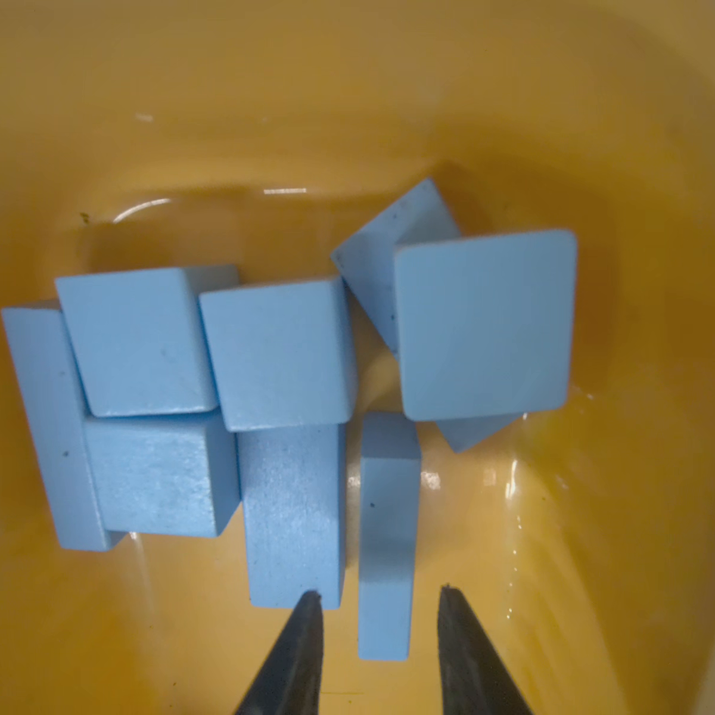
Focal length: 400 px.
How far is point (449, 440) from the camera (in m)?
0.108
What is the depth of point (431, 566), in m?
0.140
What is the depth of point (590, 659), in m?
0.101
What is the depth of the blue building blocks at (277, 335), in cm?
8.4
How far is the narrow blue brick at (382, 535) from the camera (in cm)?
10.3
